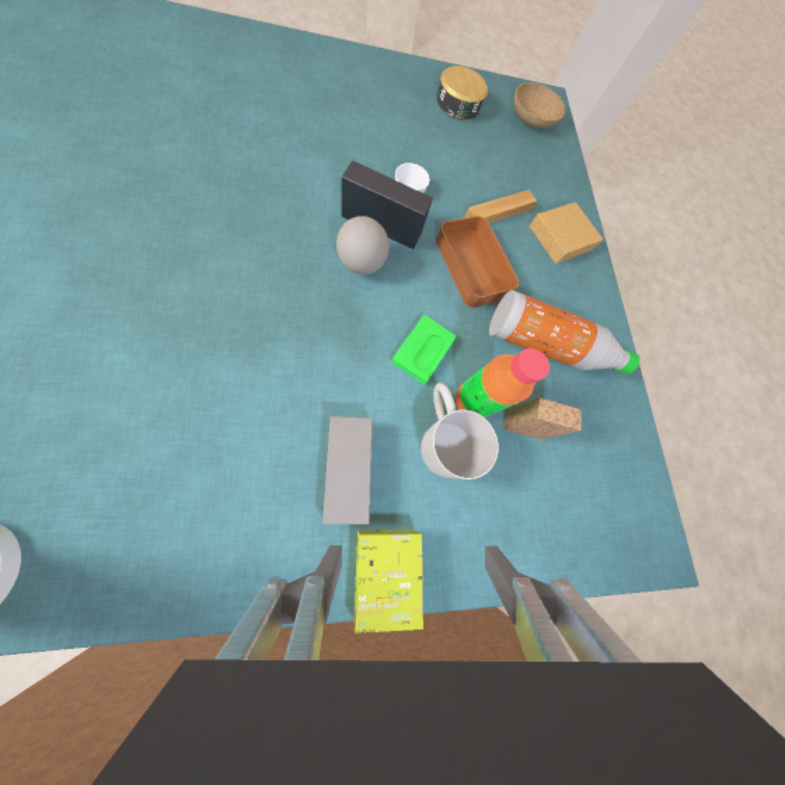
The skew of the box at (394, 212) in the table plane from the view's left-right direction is 21 degrees.
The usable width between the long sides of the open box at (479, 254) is 74 mm.
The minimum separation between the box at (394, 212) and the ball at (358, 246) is 27 mm.
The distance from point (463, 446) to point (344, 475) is 149 mm.
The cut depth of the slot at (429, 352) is 4 mm.
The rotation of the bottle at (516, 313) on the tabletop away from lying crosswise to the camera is 18 degrees.
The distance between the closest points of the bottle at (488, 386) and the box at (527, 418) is 17 mm.
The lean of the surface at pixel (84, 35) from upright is 90 degrees.
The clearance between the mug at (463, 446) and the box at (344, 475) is 60 mm.
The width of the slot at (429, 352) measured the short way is 24 mm.
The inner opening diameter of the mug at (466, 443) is 68 mm.
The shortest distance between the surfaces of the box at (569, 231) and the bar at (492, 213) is 27 mm.
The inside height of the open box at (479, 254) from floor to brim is 24 mm.
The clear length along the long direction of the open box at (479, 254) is 124 mm.
